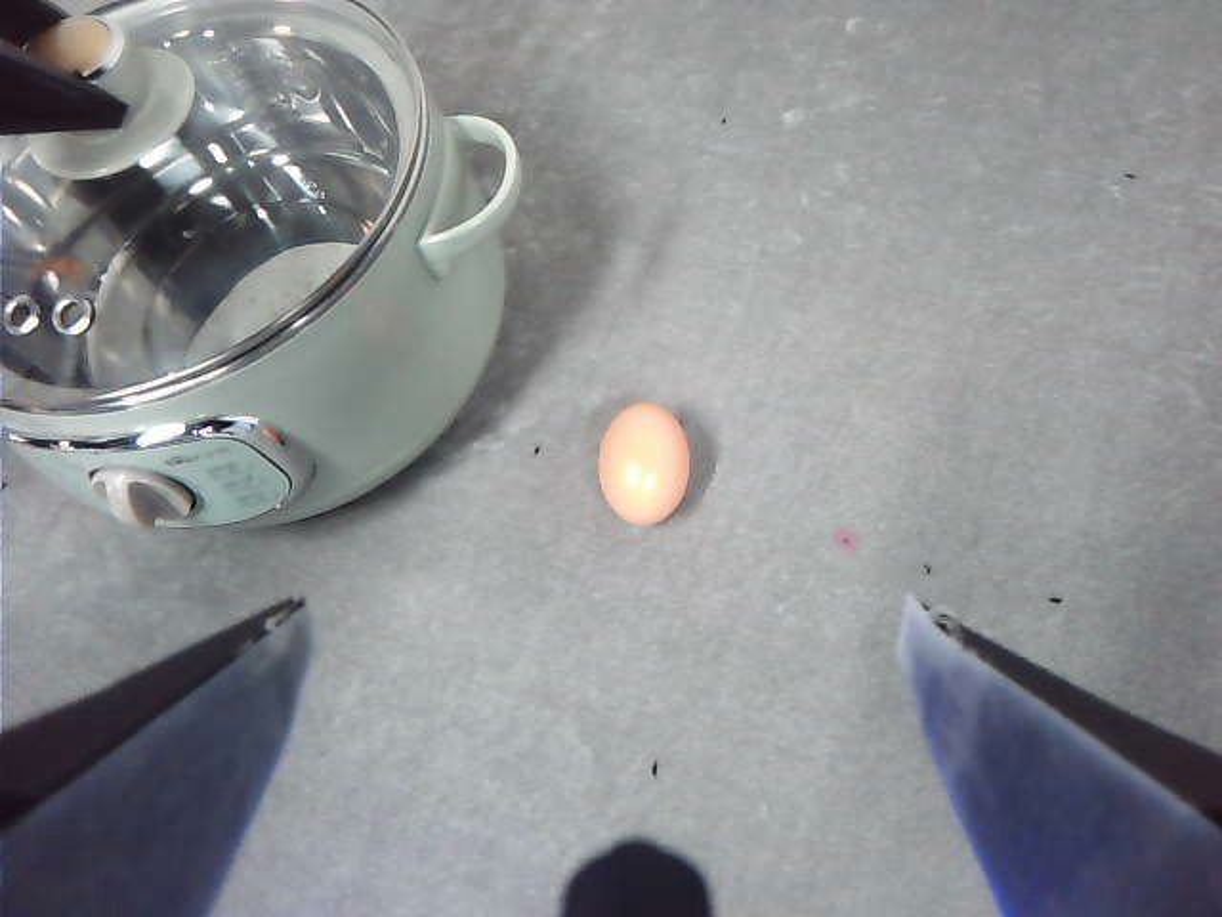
**From the camera's view, would pushing the egg @ (x=642, y=453) on its left side make it slide toward the knob @ (x=142, y=497)?**
No.

**Which side of the frame, left or right, is free of the lid @ (x=176, y=239)?**
Right.

**Tap the egg @ (x=642, y=453) on its side nearest the knob @ (x=142, y=497). Does it scoot right or left as the camera sees it?**
Right.

**Sweeping upward from the bottom border of the picture, would the egg @ (x=642, y=453) be reached after the lid @ (x=176, y=239)?**
No.

**If this photo were flipped top-to-bottom, on which side of centre would the lid @ (x=176, y=239) be: right or left?**
Left.

